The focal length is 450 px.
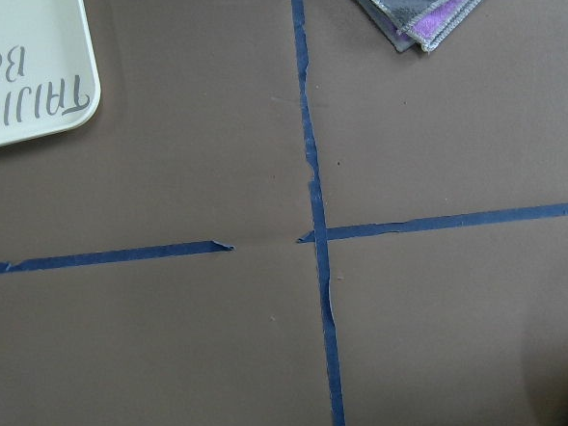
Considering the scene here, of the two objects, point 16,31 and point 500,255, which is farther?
point 16,31

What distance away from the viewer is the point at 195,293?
0.376 meters

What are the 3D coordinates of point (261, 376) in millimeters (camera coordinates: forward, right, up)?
(371, -18, -135)

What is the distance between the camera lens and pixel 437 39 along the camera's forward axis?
1.185 ft

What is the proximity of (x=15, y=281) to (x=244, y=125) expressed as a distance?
0.239m

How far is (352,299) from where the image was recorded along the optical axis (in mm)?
367

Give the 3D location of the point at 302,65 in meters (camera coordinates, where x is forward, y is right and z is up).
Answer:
(0.373, 0.015, 0.125)

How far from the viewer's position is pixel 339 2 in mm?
372

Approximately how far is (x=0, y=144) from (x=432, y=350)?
40.1 centimetres

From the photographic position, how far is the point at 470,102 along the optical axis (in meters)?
0.363

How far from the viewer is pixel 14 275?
38.6cm

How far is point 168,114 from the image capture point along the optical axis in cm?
38.0

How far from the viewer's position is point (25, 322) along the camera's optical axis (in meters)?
0.385

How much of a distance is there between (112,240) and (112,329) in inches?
2.96

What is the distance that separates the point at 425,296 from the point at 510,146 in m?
0.140

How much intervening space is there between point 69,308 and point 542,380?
1.288ft

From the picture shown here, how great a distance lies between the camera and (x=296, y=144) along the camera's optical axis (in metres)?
0.372

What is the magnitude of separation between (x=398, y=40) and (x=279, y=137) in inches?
4.96

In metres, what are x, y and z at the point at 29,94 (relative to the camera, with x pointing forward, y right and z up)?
(0.386, -0.222, 0.103)

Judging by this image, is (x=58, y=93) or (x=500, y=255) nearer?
(x=500, y=255)
